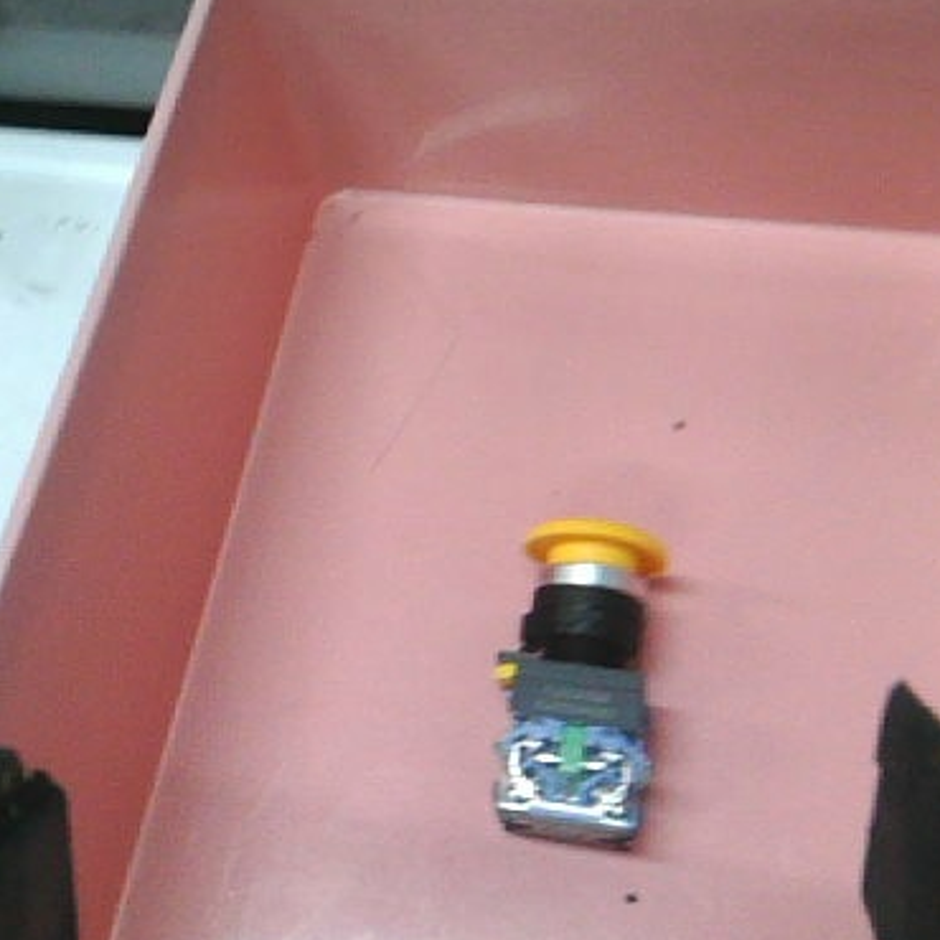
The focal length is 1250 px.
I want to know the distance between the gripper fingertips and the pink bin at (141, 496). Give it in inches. 8.2 inches.
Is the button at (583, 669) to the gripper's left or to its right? Right.
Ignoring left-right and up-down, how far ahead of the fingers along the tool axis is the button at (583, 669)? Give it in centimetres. 17.2 centimetres.
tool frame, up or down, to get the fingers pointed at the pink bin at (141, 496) Down.
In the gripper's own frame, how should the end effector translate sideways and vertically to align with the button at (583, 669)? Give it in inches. Right by 1.2 inches and down by 3.0 inches.
